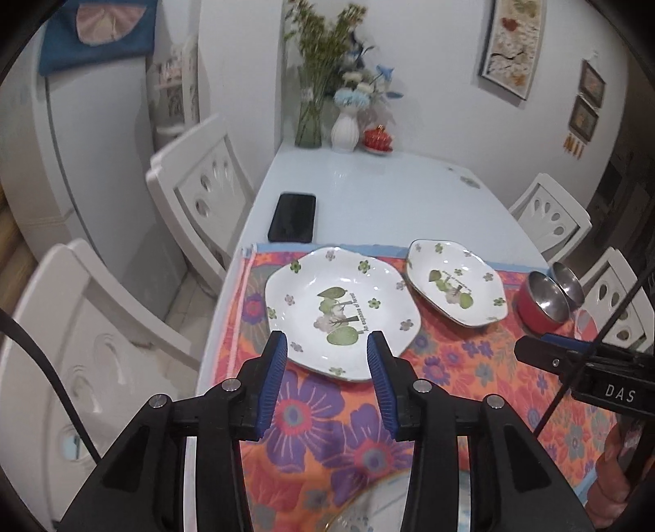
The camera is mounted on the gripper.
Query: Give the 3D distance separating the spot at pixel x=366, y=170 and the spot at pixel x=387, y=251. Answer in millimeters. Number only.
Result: 376
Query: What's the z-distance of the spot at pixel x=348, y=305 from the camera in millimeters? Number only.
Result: 331
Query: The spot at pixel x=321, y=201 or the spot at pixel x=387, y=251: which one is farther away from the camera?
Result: spot at pixel x=321, y=201
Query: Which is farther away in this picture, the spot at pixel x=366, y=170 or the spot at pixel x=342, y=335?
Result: spot at pixel x=366, y=170
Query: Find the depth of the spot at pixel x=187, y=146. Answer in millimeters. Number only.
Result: 366
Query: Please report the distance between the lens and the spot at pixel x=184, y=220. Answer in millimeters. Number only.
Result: 363
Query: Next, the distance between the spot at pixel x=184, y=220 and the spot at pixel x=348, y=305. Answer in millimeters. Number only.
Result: 295
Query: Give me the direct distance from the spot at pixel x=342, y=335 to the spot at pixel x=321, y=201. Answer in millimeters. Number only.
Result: 331
